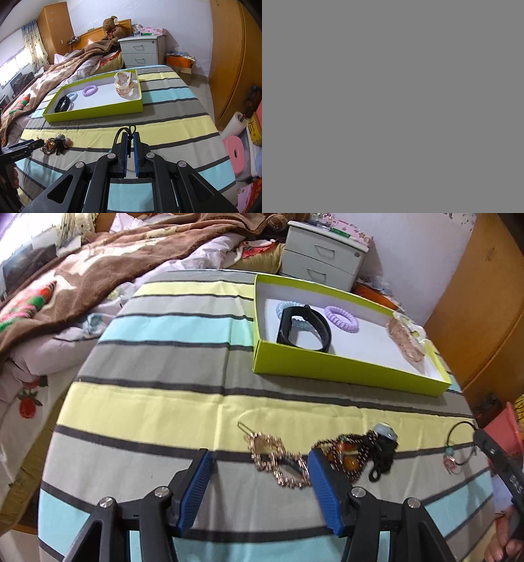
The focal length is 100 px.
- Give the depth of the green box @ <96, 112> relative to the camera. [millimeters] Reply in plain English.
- About 206 millimeters from the camera.
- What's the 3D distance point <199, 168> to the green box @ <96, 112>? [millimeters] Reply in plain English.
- About 214 millimeters apart.
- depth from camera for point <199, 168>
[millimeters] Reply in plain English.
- 106 millimeters from the camera.
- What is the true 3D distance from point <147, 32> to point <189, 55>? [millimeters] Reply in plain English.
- I'd say 578 millimeters.
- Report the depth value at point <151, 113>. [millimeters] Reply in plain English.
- Point <151, 113> sits about 205 millimeters away.
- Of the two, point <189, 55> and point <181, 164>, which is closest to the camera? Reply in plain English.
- Pretty sure it's point <181, 164>.
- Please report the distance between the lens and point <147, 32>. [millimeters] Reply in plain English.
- I'd say 953 millimeters.
